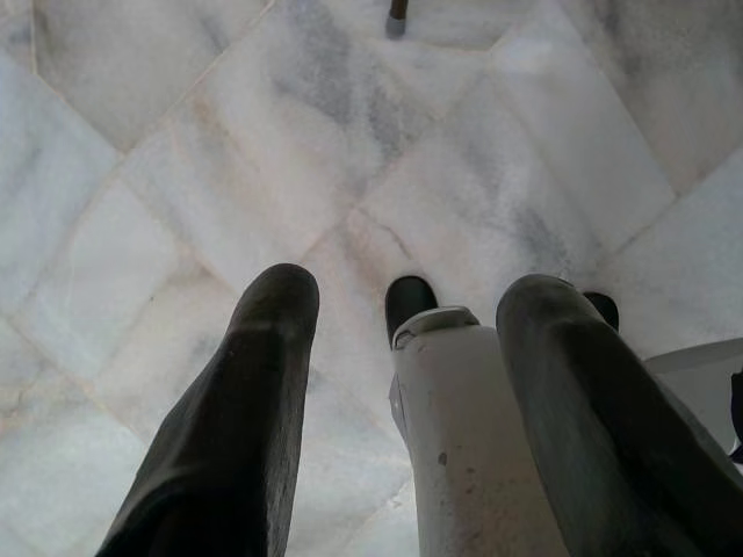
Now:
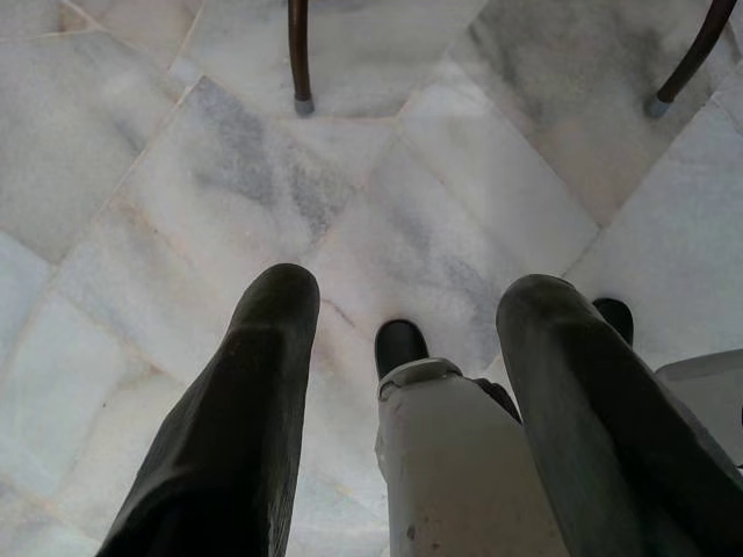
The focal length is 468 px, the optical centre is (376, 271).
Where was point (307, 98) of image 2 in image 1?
[401, 17]
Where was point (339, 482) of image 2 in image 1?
[371, 410]
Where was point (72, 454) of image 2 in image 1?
[115, 341]
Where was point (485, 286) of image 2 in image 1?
[550, 237]
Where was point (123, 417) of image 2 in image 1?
[169, 313]
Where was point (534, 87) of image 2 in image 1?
[635, 40]
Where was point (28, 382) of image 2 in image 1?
[82, 265]
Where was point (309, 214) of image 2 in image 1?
[383, 138]
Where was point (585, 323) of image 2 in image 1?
on the gripper
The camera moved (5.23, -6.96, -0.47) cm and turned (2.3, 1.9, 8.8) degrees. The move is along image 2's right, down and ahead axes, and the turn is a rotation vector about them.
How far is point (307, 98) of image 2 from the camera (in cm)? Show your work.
Same point in image 1: (401, 17)
Lens distortion: small
Corrected for the turn = (401, 17) rotated by (-2.3, -1.9, -8.8) degrees = (348, 41)
Disparity in y = 41 - 98 = -57 px
Pixels from centre = 41 - 271 = -230 px
Depth = (focal length * move down - pixels from centre * move ahead) / disparity = (468 * (-6.96) - (-230) * (-0.47)) / (-57) = (-3257.28 - 108.1) / (-57) = -3365.38 / (-57) = 59.0 cm
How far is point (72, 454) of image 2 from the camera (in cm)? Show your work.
Same point in image 1: (115, 341)
Lens distortion: small
Corrected for the turn = (115, 341) rotated by (-2.3, -1.9, -8.8) degrees = (108, 403)
Disparity in y = 403 - 454 = -51 px
Pixels from centre = 403 - 271 = 132 px
Depth = (focal length * move down - pixels from centre * move ahead) / disparity = (468 * (-6.96) - 132 * (-0.47)) / (-51) = (-3257.28 - (-62.04)) / (-51) = -3195.24 / (-51) = 62.7 cm
